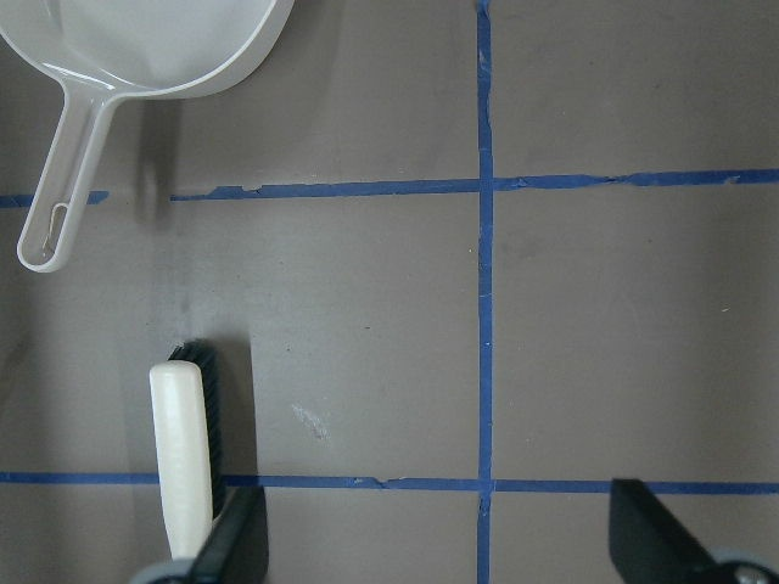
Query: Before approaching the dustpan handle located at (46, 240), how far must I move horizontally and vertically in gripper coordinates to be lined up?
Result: Left 10 in, up 3 in
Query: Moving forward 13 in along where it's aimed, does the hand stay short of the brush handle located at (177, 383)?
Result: No
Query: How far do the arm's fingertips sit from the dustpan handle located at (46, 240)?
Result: 14 in
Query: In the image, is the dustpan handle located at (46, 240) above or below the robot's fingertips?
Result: Above
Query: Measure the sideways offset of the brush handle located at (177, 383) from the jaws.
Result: Left 7 in
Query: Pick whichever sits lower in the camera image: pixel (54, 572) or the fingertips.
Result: Pixel (54, 572)
